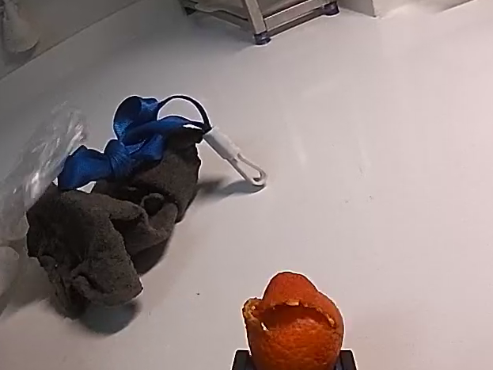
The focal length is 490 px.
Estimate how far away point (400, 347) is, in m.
0.158
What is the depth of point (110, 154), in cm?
21.1
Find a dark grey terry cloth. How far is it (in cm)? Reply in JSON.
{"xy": [108, 240], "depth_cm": 18.3}
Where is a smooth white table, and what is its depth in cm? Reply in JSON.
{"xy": [448, 192], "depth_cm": 20.1}
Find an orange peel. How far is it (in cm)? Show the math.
Location: (293, 351)
Edges: (250, 353), (343, 336)
Span in pixels = sqrt((343 - 250)^2 + (353 - 336)^2) = 95 px
Actual span: about 2.1 cm
Depth = focal length * actual span / span in pixels = 490 * 2.1 / 95 = 10.8 cm
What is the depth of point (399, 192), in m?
0.209
